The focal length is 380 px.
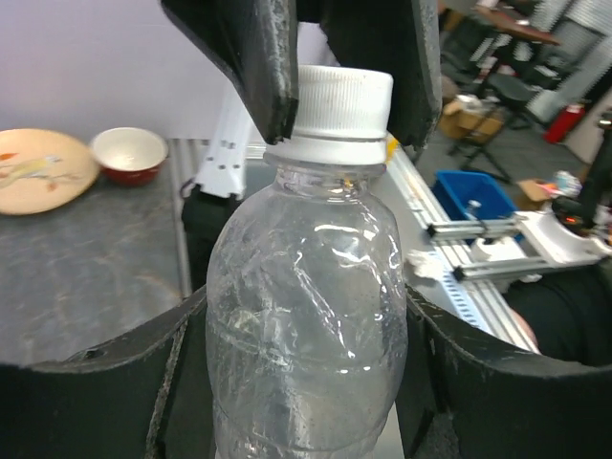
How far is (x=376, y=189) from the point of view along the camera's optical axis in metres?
0.861

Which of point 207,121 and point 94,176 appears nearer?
point 94,176

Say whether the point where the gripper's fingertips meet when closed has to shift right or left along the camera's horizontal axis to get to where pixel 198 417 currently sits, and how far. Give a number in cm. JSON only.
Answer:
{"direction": "left", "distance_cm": 2.7}

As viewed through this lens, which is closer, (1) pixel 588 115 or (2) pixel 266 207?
(2) pixel 266 207

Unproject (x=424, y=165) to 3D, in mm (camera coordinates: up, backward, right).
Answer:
(451, -2594, 780)

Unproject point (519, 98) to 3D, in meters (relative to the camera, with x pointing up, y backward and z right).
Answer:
(0.856, -2.387, 1.340)

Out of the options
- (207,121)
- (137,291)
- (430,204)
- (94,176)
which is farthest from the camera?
(430,204)

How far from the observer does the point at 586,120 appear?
3.538 metres

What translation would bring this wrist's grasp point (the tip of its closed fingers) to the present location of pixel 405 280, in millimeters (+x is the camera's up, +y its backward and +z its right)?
(-74, -544, 176)

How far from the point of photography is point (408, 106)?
91mm

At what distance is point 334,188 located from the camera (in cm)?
9.3

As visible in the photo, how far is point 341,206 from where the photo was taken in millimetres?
95

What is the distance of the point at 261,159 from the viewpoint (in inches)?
30.35

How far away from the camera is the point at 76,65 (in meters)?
0.615

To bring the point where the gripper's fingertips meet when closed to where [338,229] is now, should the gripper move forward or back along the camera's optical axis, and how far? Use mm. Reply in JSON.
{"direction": "back", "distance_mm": 57}

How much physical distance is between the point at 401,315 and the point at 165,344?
57 millimetres

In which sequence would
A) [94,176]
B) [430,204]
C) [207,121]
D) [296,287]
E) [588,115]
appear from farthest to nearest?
1. [588,115]
2. [430,204]
3. [207,121]
4. [94,176]
5. [296,287]

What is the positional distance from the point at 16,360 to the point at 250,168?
50.4 cm

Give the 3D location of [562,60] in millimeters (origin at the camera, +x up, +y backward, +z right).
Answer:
(1516, -3294, 2236)

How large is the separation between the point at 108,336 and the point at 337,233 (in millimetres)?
490

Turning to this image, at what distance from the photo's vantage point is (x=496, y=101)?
2970mm

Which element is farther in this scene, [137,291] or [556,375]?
[137,291]

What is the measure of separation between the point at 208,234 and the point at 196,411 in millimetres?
418

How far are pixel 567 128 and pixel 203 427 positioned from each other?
444.9cm

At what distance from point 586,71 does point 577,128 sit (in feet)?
1.701

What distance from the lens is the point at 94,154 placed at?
1.987ft

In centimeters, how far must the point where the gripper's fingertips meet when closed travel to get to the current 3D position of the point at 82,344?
44.1
